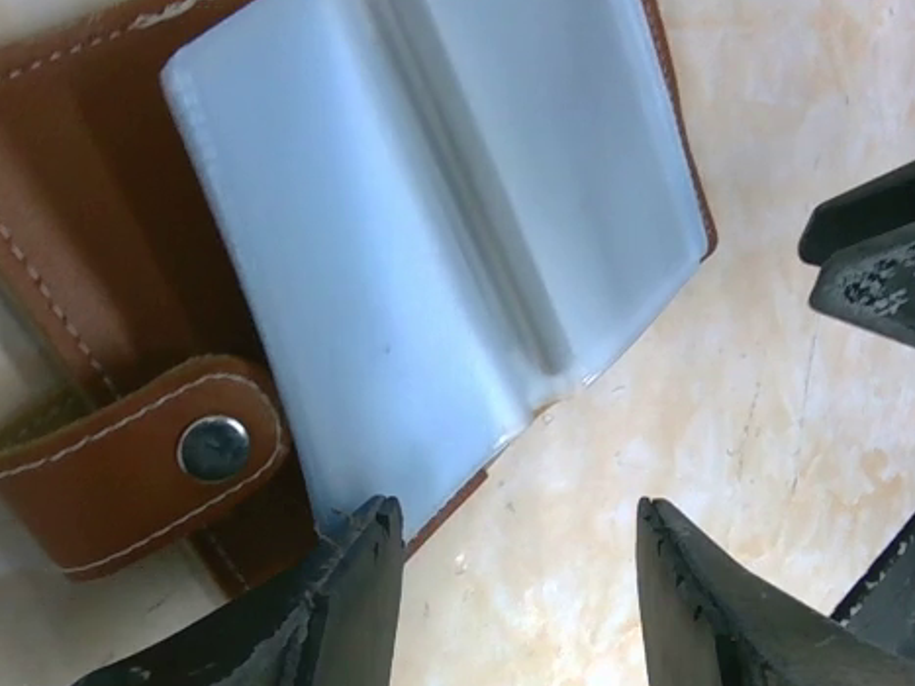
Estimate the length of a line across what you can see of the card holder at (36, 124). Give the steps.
Real size ≈ 8.2 cm
Edge pixels: (86, 579), (131, 1)
Size in the image = √((131 − 86)² + (579 − 1)²) = 580 px
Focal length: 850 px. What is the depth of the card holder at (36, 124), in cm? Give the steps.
Distance = focal length × real size / size in the image = 850 × 8.2 / 580 = 12.0 cm
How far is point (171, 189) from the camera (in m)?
0.13
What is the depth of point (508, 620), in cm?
19.4
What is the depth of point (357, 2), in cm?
13.9
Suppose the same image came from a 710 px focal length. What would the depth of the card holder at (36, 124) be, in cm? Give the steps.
Distance = focal length × real size / size in the image = 710 × 8.2 / 580 = 10.0 cm
